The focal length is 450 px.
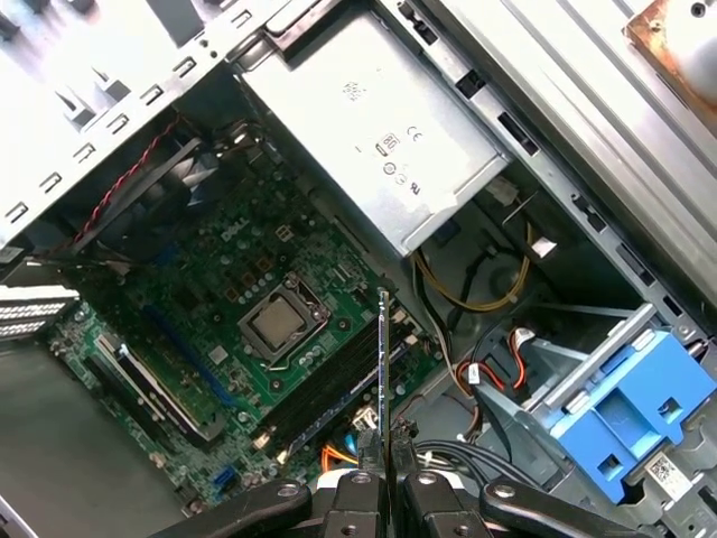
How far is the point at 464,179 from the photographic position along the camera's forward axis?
23.8 centimetres

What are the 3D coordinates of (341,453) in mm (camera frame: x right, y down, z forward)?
(-12, 136, 339)

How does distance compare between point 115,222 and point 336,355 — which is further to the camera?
point 336,355

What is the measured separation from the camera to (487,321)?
0.389 m

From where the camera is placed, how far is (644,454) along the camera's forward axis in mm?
223

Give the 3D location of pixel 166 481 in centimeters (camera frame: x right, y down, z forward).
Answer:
(-15.9, 17.2, 36.6)

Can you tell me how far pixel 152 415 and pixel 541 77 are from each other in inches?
14.28

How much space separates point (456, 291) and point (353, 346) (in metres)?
0.102

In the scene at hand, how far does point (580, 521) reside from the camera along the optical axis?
0.282ft

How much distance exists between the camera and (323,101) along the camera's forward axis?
23.7 cm

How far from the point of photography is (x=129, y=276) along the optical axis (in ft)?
1.223

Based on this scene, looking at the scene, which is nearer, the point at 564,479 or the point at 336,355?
the point at 564,479

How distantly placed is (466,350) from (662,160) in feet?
0.677

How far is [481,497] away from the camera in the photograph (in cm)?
9.8

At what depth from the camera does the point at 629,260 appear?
0.232 meters

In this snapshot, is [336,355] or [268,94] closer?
[268,94]

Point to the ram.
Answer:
[382,370]

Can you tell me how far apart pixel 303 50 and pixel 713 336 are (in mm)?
264
